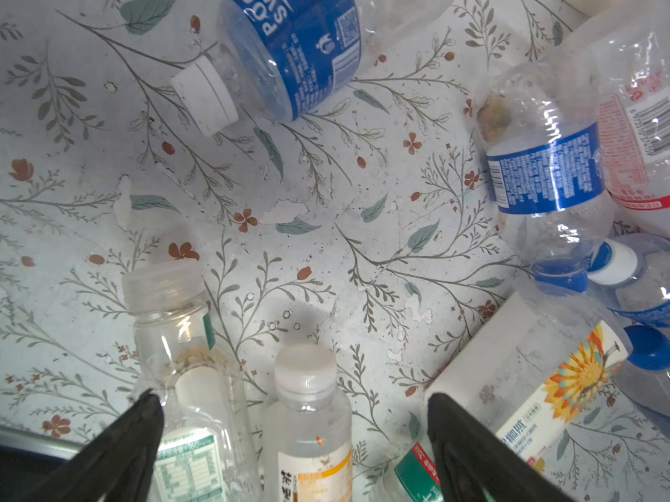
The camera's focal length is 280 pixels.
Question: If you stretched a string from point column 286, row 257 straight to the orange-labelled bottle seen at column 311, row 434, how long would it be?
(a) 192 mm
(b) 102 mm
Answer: (b) 102 mm

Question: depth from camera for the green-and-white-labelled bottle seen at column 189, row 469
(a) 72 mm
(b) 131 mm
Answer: (b) 131 mm

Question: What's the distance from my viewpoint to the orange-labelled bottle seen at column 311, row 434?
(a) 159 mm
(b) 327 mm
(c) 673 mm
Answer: (a) 159 mm

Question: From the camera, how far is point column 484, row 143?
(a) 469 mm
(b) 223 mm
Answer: (b) 223 mm

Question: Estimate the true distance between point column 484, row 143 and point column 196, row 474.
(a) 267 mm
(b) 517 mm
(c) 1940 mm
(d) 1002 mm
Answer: (a) 267 mm

